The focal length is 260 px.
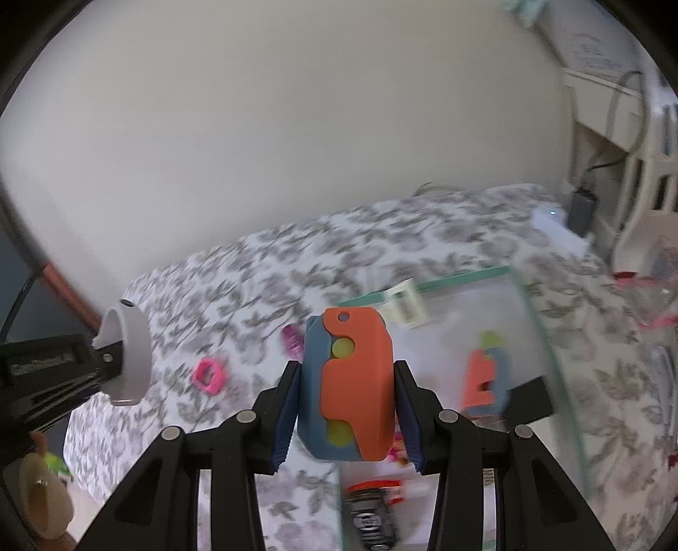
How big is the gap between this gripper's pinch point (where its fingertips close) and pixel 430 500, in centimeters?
17.5

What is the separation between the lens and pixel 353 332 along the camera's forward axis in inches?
4.54

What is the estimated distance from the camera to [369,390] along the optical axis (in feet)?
0.329

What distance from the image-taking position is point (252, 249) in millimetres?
532

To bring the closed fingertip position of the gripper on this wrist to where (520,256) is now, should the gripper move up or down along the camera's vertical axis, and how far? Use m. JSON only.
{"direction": "up", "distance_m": 0.099}

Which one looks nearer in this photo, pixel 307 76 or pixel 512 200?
pixel 307 76

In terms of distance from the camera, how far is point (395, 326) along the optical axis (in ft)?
1.020

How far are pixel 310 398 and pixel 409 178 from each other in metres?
0.497

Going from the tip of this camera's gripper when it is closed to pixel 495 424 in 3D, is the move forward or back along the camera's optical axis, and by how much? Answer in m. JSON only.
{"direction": "forward", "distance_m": 0.072}

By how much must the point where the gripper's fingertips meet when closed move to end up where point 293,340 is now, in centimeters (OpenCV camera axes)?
(-6.7, 1.9, 20.5)

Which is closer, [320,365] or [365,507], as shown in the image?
[320,365]

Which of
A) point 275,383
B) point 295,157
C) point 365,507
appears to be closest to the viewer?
point 365,507

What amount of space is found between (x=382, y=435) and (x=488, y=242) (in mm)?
361

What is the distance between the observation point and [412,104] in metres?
0.369

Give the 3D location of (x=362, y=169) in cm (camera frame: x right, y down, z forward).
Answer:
(3.9, -25.8, 47.7)

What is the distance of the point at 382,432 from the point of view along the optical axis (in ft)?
0.306

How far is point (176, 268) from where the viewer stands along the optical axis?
24.59 inches

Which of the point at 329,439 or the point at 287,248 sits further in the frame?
the point at 287,248

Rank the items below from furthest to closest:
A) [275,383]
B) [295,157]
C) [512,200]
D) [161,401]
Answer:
[295,157] → [512,200] → [161,401] → [275,383]

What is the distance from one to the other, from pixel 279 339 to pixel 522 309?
32.3 cm

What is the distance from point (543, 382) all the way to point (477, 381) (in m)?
0.070

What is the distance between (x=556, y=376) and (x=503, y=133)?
463 mm

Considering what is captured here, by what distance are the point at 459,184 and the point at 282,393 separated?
0.540 m

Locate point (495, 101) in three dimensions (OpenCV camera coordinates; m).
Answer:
(0.293, -0.381, 0.328)

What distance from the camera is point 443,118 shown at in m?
0.379

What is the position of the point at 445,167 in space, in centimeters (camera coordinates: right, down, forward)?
(20.6, -26.5, 45.1)

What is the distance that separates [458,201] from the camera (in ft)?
1.426
